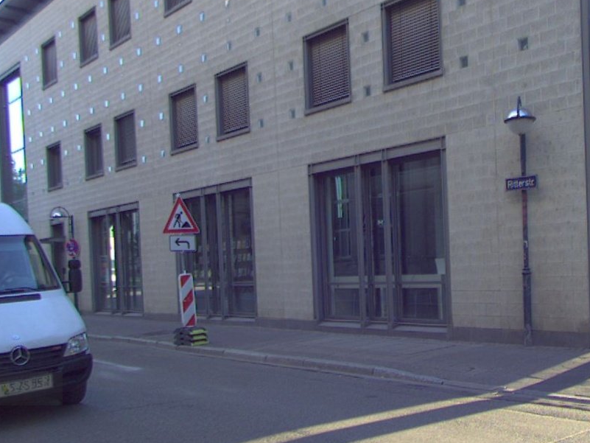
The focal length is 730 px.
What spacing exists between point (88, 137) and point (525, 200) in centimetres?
1776

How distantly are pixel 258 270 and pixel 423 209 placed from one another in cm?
708

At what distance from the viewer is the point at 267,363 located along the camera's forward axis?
478 inches

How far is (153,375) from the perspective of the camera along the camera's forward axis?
10891mm

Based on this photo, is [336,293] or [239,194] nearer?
[336,293]

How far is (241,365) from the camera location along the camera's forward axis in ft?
39.1

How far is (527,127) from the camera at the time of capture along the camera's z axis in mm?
10858

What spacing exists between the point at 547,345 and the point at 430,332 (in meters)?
2.60

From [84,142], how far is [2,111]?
964 cm

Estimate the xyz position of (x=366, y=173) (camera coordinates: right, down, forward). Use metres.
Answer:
(1.45, -0.91, 14.54)

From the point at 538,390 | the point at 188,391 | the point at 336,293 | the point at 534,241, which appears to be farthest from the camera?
the point at 336,293

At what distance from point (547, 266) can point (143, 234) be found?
1379 centimetres

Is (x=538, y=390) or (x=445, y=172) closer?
(x=538, y=390)

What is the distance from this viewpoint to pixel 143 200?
72.0ft

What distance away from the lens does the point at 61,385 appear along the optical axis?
793 cm

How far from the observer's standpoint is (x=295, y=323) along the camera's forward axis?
52.7ft

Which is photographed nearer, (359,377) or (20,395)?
(20,395)

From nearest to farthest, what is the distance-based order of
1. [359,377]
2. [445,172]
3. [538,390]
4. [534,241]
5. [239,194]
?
[538,390] → [359,377] → [534,241] → [445,172] → [239,194]

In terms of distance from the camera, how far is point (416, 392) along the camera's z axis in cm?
858

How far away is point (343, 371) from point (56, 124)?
19.7m

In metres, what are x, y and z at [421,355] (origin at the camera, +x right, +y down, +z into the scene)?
(1.90, 1.93, 10.69)

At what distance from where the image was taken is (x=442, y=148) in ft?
41.7

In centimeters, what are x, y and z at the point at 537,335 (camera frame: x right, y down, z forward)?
(379, 169, 1105)
